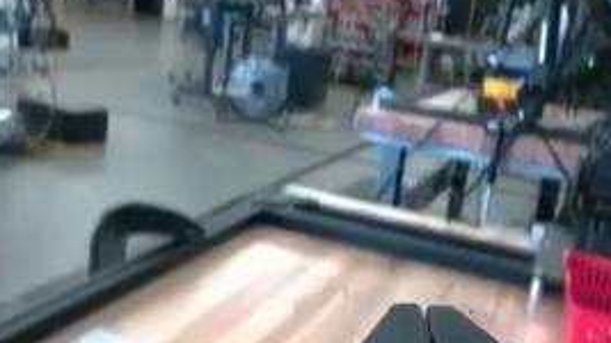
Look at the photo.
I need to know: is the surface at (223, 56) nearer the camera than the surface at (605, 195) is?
no

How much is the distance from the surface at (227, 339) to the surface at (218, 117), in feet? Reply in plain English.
The distance is about 14 feet.

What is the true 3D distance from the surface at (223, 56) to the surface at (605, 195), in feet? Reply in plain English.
Roughly 14 feet.

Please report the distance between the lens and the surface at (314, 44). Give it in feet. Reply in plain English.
I'd estimate 15 feet.

